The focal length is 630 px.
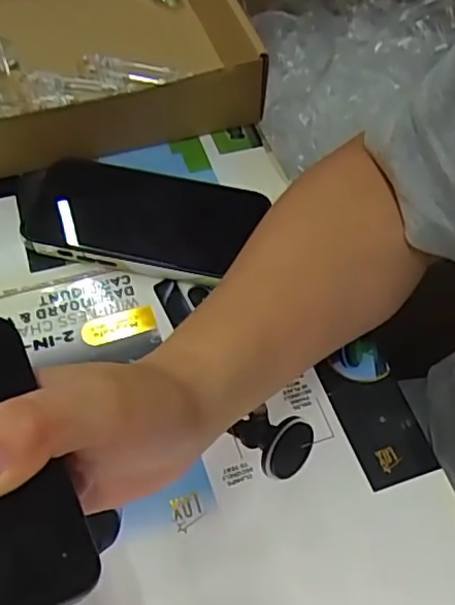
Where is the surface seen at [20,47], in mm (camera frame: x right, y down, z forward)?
(-202, -248, 643)

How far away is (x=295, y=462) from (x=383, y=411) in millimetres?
58

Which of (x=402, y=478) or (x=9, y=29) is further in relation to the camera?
(x=9, y=29)

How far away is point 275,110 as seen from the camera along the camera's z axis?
24.59 inches

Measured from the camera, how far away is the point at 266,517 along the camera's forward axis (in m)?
0.310

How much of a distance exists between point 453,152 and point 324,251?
8.1cm

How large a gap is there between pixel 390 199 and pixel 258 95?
169 mm

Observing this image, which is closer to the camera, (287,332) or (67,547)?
(67,547)

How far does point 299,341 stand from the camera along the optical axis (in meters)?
0.297

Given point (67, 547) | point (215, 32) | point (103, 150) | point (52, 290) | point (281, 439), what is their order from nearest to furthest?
point (67, 547) < point (281, 439) < point (52, 290) < point (103, 150) < point (215, 32)

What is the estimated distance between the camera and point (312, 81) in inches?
30.68

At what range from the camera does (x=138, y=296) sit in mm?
391

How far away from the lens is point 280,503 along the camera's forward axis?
0.313 meters

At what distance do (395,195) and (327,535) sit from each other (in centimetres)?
18.0

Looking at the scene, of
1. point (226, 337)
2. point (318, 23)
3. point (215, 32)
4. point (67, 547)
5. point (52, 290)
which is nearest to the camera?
point (67, 547)

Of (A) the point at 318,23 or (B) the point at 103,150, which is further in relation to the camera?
(A) the point at 318,23

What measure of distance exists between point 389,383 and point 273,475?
3.45 inches

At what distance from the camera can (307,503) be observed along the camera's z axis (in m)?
0.313

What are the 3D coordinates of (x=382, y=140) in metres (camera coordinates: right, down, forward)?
(0.084, -0.087, 0.341)

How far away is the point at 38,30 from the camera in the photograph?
0.629 m

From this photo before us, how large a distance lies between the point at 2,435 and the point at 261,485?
0.178 meters

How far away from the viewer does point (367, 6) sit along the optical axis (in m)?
0.765

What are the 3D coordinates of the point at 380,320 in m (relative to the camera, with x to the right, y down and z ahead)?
(0.087, 0.010, 0.353)
